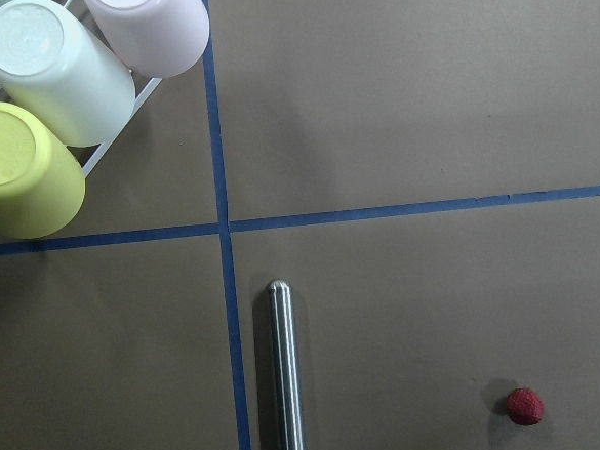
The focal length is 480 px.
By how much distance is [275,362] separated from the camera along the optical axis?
399mm

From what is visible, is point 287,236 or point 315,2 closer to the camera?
point 287,236

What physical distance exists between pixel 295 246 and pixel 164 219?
0.12 metres

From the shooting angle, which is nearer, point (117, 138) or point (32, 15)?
point (32, 15)

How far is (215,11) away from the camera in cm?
44.1

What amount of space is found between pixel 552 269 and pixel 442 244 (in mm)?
105

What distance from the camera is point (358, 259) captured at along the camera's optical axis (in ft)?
1.40

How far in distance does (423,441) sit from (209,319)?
0.697 feet

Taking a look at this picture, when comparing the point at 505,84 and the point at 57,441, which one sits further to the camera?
the point at 505,84

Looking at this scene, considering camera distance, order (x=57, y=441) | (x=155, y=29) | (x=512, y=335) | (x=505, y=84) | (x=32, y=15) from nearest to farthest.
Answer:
(x=32, y=15)
(x=155, y=29)
(x=57, y=441)
(x=512, y=335)
(x=505, y=84)

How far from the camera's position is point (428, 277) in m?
0.43

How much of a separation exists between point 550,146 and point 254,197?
0.28m

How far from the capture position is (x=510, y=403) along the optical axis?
0.41 meters

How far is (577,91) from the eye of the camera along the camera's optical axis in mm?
464

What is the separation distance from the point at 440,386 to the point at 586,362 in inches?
5.42

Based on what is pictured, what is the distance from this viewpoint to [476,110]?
45.2 cm

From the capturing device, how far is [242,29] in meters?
0.44

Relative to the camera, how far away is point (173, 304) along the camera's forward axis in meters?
0.41

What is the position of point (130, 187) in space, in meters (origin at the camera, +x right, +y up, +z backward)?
(-0.148, 0.033, -0.416)

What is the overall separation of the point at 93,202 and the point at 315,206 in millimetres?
193

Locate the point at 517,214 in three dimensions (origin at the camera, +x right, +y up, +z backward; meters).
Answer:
(0.201, 0.009, -0.444)

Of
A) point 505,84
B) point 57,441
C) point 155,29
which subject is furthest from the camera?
point 505,84

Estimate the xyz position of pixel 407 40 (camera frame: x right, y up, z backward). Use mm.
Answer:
(102, 175, -455)
